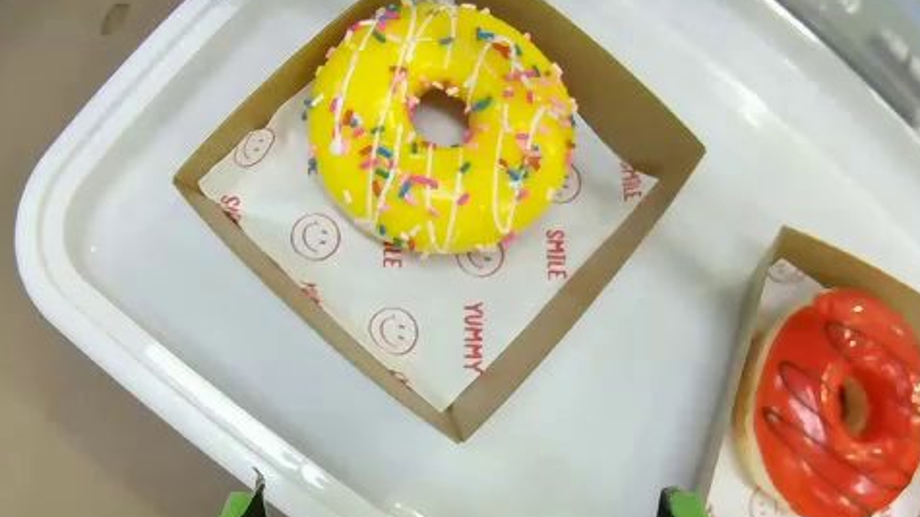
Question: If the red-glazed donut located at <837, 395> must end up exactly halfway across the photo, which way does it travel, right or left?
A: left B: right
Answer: A: left

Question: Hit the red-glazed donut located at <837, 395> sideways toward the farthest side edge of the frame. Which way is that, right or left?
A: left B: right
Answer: A: left

